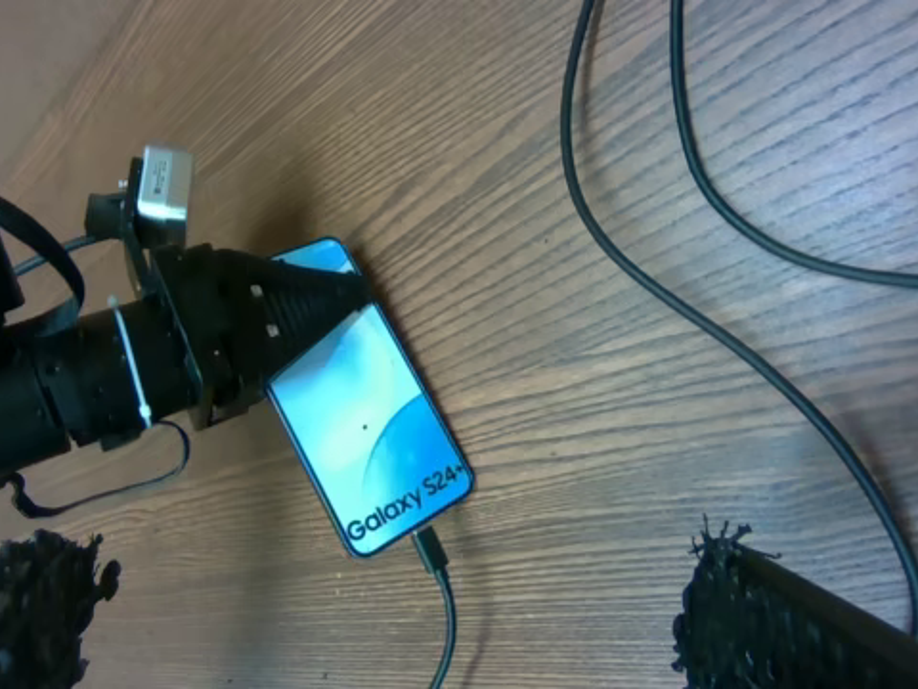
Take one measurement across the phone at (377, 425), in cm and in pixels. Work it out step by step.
Actual span ≈ 7.3 cm
Opposite edges: (305, 466), (429, 397)
Apparent span = √((429 − 305)² + (466 − 397)²) = 142 px
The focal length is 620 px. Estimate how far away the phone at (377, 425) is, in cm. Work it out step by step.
Depth = focal length × actual span ÷ apparent span = 620 × 7.3 ÷ 142 = 31.9 cm
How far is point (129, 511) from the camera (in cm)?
53.2
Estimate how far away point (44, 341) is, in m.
0.261
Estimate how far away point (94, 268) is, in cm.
54.8
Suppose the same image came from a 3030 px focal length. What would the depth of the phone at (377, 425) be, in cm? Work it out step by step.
Depth = focal length × actual span ÷ apparent span = 3030 × 7.3 ÷ 142 = 155.8 cm
